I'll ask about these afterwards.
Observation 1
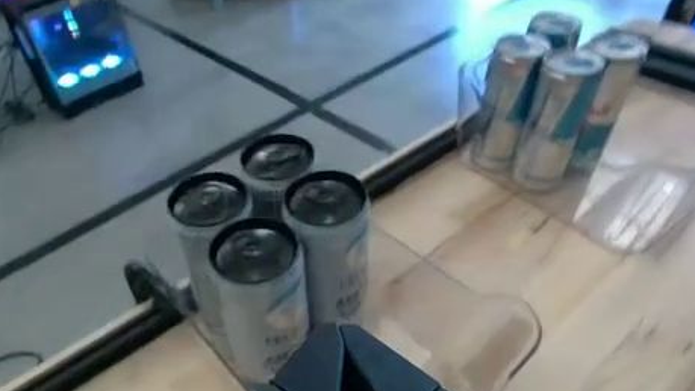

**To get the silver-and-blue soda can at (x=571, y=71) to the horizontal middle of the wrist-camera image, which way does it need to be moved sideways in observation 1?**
Left.

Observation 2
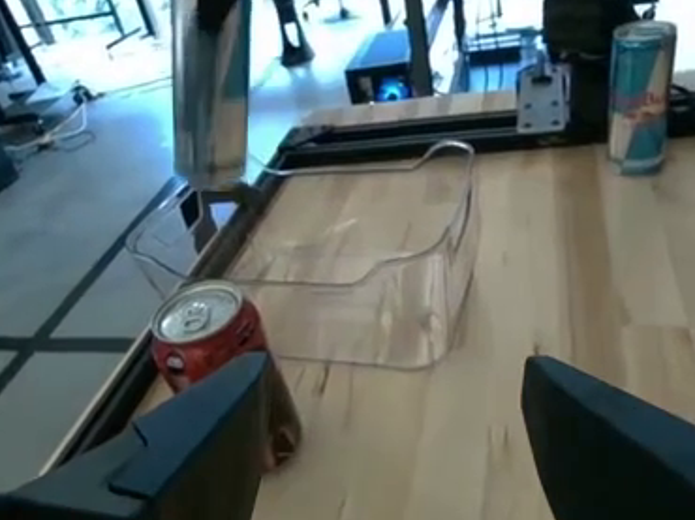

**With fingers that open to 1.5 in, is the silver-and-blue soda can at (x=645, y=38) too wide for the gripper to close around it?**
Yep.

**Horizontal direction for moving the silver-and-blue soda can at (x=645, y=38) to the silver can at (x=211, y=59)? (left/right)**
Left.

